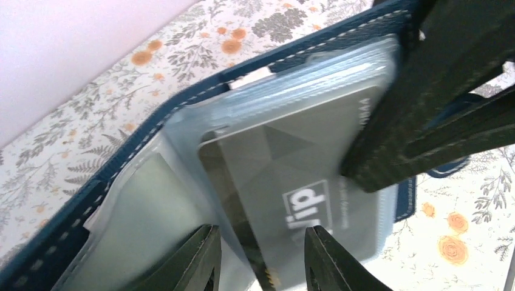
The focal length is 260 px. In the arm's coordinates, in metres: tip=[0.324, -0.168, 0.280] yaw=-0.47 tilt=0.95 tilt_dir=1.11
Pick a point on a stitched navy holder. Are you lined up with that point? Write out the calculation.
Stitched navy holder: pixel (33, 272)
Spot straight below the gripper: (263, 239)
Gap right in the image ~ -0.050 m
Gap up in the image ~ -0.012 m
Image right, in the arm's axes = (cos(yaw), sin(yaw)) = (cos(-0.47), sin(-0.47)) = (0.892, -0.453)
Image up, in the arm's axes = (-sin(yaw), cos(yaw)) = (0.453, 0.892)
Move = gap right * image right + gap up * image up = -0.050 * (0.892, -0.453) + (-0.012) * (0.453, 0.892) = (-0.050, 0.012) m
Goal = tip + move = (0.324, -0.168) + (-0.050, 0.012) = (0.274, -0.156) m
Length of the move = sqrt((-0.050)**2 + 0.012**2) = 0.051 m
Lined up (within 0.02 m)? 0.051 >= 0.02, so no
